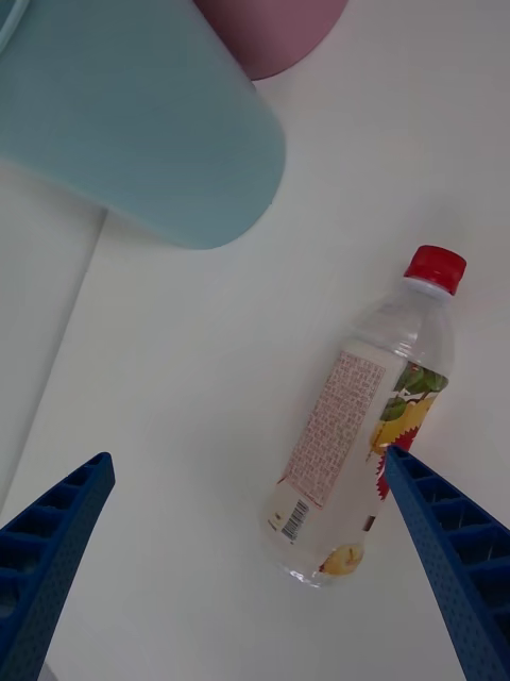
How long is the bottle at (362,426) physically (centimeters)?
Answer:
About 20.8 cm, I think.
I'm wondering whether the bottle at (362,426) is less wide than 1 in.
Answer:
no
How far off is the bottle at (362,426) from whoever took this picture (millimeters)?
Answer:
The depth is 231 mm.
